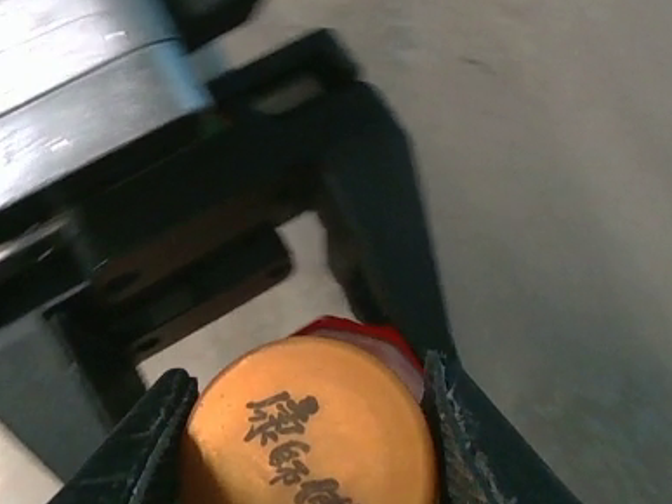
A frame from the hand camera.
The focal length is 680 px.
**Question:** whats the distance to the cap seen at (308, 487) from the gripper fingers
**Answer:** 22 mm

